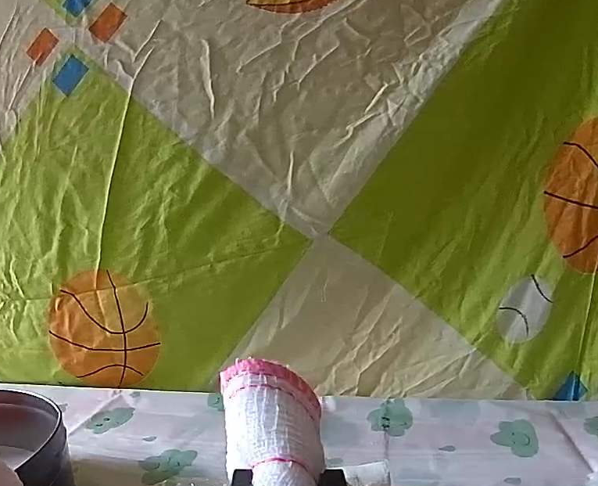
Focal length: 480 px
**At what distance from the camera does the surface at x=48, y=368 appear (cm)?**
52.9 cm

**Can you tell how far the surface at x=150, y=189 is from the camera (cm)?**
47.8 cm

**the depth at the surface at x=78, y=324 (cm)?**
50.7 cm

